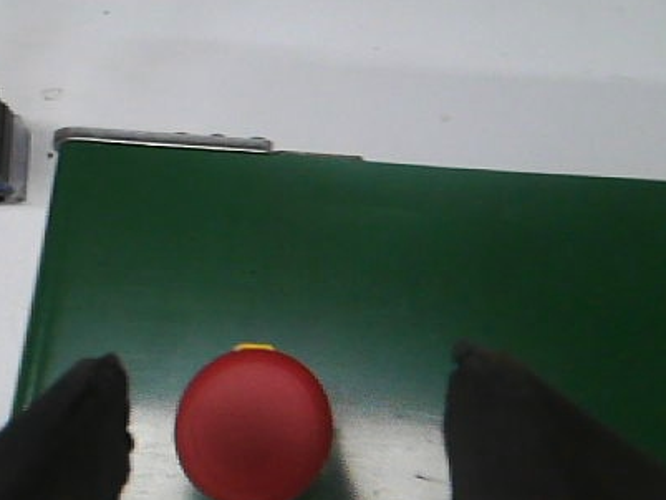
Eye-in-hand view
Q1. Can you tell me which is farther away, point (310, 143) or point (537, 351)?
A1. point (310, 143)

Q2. Which one is farther, camera-wise: point (509, 148) or point (67, 474)?
A2. point (509, 148)

Q3. What distance separates point (552, 166) from the camera? Report lengths in millimeters. Digits only.
A3. 374

Q4. Need depth of point (222, 235) from the camera. Report lengths in millimeters. Digits only.
A4. 287

Q5. What's the camera's distance to point (68, 499)? Report lengths in millimeters. Digits only.
A5. 84

Q6. How far is point (67, 474) to point (552, 166)? Report lengths in millimeters. Digits only.
A6. 322

